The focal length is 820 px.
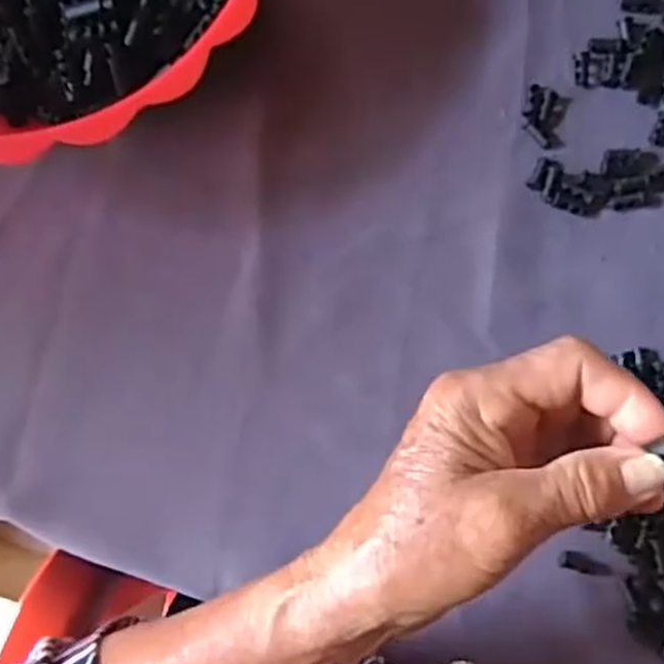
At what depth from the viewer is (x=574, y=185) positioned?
1.312 ft

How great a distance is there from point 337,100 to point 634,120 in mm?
148

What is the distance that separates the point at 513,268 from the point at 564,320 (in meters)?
0.04

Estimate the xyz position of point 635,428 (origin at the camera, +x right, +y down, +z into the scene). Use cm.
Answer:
(9.7, 3.1, 26.0)

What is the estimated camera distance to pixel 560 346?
26.4 centimetres

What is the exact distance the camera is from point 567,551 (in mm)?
375

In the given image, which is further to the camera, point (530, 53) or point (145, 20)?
point (530, 53)

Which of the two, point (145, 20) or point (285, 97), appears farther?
point (285, 97)

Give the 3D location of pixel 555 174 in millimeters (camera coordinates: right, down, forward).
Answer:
(110, -77, 402)

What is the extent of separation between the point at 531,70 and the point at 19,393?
30.0 cm

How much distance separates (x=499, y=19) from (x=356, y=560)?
0.29m

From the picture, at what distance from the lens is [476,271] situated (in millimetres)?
400

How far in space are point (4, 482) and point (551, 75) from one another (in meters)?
0.33

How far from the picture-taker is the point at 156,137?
1.352 feet

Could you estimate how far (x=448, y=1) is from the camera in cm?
42.3

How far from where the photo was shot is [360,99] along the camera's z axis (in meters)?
0.42

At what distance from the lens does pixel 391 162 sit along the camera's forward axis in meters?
0.41

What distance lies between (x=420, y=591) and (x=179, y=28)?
26.5cm

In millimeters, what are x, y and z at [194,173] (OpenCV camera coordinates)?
(-69, -79, 412)

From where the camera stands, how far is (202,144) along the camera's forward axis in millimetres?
413
